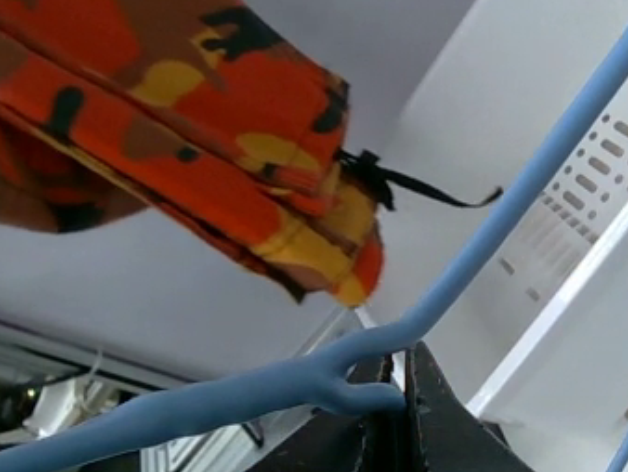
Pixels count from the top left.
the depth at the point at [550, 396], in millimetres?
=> 437 millimetres
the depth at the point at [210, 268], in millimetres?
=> 823 millimetres
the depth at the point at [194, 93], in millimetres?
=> 439 millimetres
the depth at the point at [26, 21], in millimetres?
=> 410 millimetres
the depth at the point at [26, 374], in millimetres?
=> 852 millimetres
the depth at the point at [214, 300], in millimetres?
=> 851 millimetres
